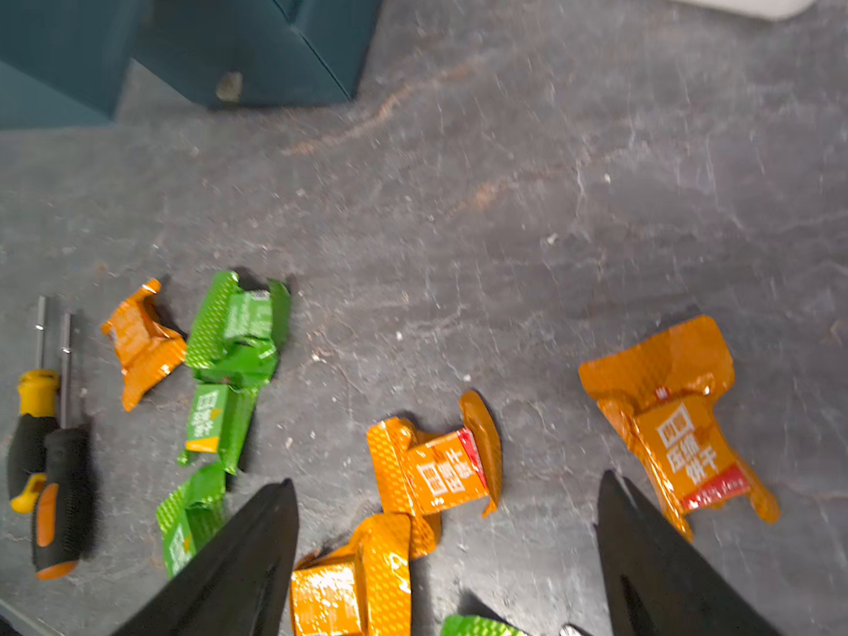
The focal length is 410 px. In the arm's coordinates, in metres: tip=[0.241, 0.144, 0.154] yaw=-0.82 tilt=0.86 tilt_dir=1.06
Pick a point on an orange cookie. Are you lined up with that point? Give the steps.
Orange cookie: pixel (433, 465)
Going straight down, the gripper lands at: (529, 473)
Error right in the image: about -0.049 m
Error up in the image: about 0.003 m
Image right, in the arm's axes = (cos(yaw), sin(yaw)) = (cos(-0.82), sin(-0.82)) = (0.682, -0.731)
Image up, in the arm's axes = (-sin(yaw), cos(yaw)) = (0.731, 0.682)
Move = error right * image right + error up * image up = -0.049 * (0.682, -0.731) + 0.003 * (0.731, 0.682) = (-0.031, 0.038) m
Target = tip + move = (0.241, 0.144) + (-0.031, 0.038) = (0.210, 0.182) m
Length of the move = sqrt((-0.031)^2 + 0.038^2) = 0.049 m
Lined up (within 0.02 m)? 0.049 >= 0.02, so no
